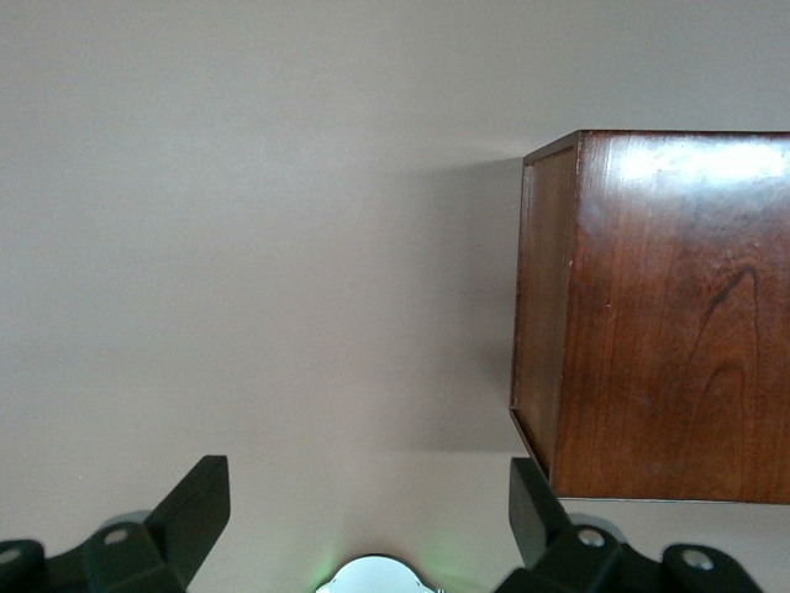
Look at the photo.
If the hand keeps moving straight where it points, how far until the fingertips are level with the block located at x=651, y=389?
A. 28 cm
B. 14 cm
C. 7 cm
A.
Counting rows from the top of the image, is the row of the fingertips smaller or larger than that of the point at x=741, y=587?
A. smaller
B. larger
A.
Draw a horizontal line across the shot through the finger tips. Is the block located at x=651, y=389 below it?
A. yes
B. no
B.
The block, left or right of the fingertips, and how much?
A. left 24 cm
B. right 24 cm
B.
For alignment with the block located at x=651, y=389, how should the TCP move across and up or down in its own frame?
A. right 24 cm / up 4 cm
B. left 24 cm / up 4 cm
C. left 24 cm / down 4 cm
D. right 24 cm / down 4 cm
D.
